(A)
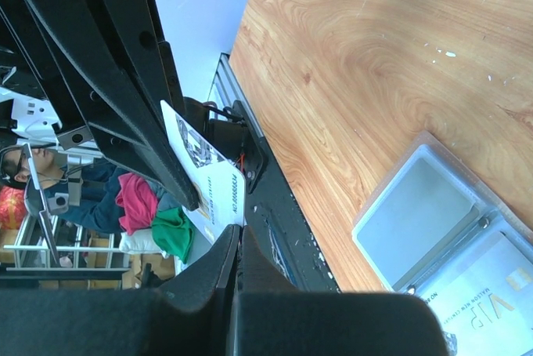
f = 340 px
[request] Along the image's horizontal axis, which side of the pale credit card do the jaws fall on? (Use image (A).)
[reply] left
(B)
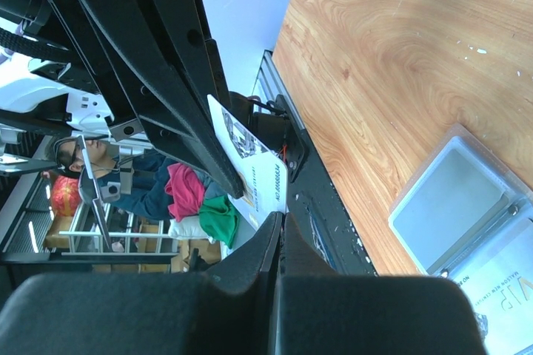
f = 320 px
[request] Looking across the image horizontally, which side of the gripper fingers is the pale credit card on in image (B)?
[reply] right
